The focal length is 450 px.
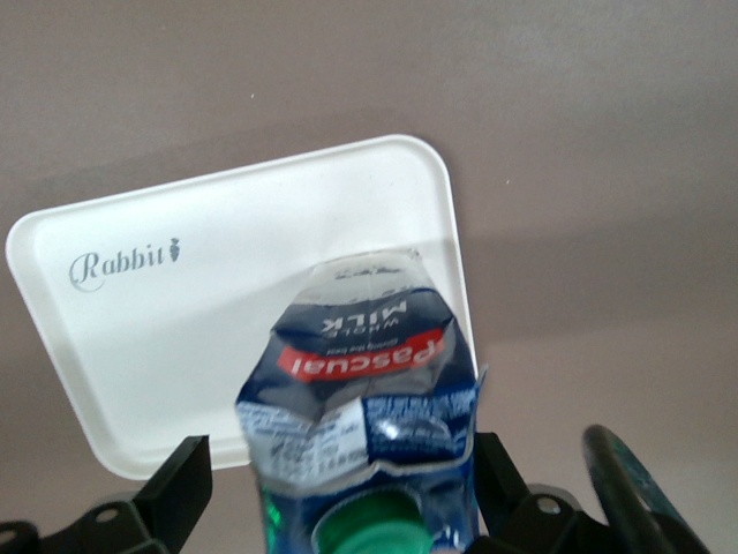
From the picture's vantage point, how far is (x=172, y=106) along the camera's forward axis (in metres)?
0.285

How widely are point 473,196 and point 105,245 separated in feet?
0.838

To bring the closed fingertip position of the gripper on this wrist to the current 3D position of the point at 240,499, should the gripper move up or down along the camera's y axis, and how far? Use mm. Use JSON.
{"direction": "down", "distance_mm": 127}

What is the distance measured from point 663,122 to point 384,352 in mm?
258

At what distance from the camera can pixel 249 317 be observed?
1.053 feet

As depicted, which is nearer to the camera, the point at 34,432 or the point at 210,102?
the point at 210,102

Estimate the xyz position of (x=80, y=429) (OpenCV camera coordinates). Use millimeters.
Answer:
(-235, 122, 357)

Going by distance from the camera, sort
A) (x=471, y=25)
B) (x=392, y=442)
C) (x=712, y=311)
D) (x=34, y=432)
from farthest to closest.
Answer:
(x=34, y=432), (x=712, y=311), (x=471, y=25), (x=392, y=442)

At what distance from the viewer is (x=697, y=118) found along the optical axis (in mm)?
279

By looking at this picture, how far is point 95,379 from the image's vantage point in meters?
0.341

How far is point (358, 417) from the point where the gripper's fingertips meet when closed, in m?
0.058

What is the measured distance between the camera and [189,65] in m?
0.278

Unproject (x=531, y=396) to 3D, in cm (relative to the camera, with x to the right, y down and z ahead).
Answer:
(12.2, 9.0, 34.0)

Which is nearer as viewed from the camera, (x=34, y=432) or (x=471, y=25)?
(x=471, y=25)

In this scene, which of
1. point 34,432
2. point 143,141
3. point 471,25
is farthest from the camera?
point 34,432

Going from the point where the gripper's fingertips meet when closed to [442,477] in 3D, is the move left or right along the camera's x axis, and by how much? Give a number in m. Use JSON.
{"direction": "right", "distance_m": 0.029}

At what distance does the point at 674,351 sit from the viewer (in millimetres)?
326

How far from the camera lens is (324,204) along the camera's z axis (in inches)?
11.62

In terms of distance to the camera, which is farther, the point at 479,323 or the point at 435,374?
the point at 479,323

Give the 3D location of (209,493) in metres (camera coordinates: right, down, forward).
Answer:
(-0.055, 0.072, 0.149)

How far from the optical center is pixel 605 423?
344mm

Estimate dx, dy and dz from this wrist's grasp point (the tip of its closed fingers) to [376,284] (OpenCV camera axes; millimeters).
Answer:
(13, -57, 50)

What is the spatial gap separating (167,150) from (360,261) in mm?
147

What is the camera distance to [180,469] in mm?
126

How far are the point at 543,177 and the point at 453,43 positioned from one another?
0.102 m

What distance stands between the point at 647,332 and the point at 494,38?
0.231m

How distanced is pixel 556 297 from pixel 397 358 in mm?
216
